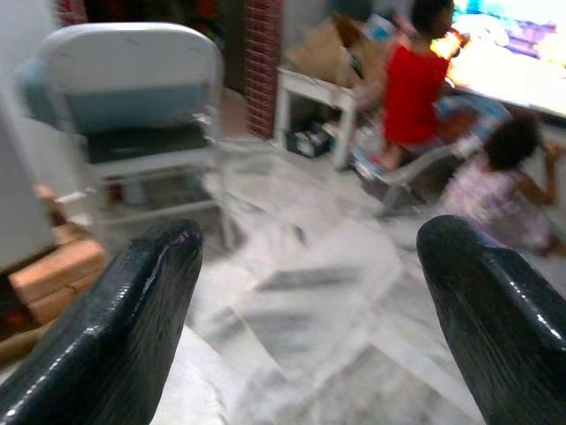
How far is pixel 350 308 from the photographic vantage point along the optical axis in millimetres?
1101

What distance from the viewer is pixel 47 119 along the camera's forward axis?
952 mm

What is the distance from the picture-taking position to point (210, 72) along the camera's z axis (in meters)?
0.976

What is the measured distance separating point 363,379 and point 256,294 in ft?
1.295

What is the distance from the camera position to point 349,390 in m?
0.904

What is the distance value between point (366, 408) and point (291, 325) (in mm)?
290

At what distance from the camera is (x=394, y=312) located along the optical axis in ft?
3.608

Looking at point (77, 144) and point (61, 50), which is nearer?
point (61, 50)

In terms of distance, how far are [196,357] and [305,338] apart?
30.0 centimetres

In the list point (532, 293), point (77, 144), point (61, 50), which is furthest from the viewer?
point (77, 144)

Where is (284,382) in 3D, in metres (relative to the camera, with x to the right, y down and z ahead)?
(0.002, 0.439, 0.912)

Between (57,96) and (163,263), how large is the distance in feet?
3.327

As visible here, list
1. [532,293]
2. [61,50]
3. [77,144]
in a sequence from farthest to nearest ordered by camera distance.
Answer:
[77,144] > [61,50] > [532,293]

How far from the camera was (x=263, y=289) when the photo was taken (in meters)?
1.144

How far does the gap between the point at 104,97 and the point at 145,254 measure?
3.367ft

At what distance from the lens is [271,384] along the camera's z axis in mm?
906

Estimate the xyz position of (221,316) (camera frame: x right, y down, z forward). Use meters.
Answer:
(-0.183, 0.314, 1.054)

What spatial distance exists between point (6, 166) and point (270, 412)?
0.836 m

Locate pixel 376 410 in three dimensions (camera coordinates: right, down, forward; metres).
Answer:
(0.226, 0.487, 0.869)

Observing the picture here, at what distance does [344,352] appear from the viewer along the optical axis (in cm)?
98.1

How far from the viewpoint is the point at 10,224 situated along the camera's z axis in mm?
849

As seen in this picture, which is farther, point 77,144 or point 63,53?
point 77,144

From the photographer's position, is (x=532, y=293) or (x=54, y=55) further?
(x=54, y=55)
